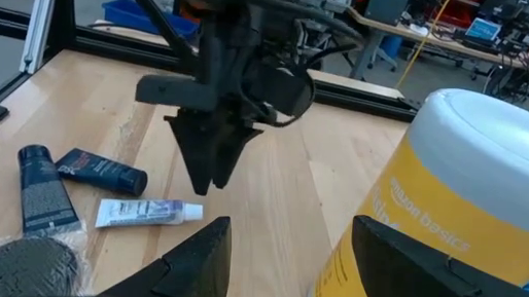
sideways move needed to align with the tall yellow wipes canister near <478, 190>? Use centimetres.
9.6 cm right
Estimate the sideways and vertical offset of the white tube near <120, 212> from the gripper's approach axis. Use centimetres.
14.6 cm left and 9.5 cm down
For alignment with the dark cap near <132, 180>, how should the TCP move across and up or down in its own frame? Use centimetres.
14.3 cm left and 7.4 cm down
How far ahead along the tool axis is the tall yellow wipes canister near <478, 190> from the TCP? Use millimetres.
52 mm
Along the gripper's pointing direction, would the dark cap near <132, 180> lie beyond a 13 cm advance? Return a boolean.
true
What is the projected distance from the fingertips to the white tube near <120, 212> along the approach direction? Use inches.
7.6 in
